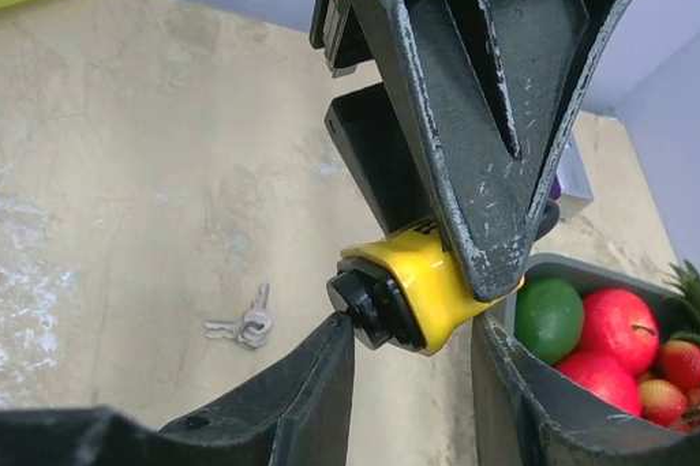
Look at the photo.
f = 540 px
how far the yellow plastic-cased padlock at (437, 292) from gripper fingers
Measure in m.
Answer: approx. 0.024 meters
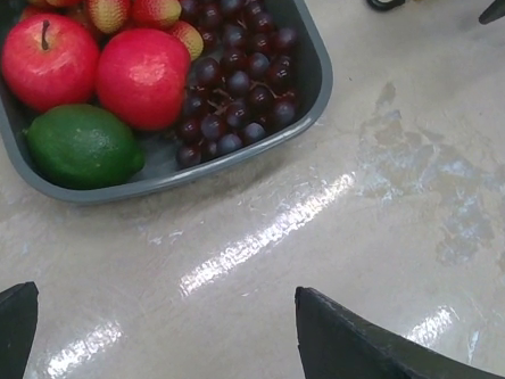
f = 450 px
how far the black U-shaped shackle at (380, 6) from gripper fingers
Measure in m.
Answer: approx. 0.408 meters
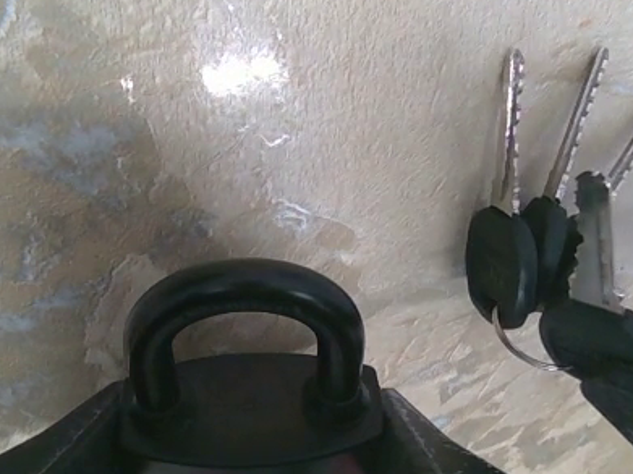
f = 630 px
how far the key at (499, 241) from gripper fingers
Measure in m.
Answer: approx. 0.068 meters
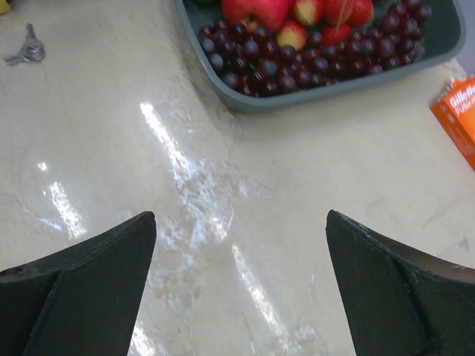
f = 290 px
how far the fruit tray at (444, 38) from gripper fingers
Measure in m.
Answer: approx. 0.409 meters
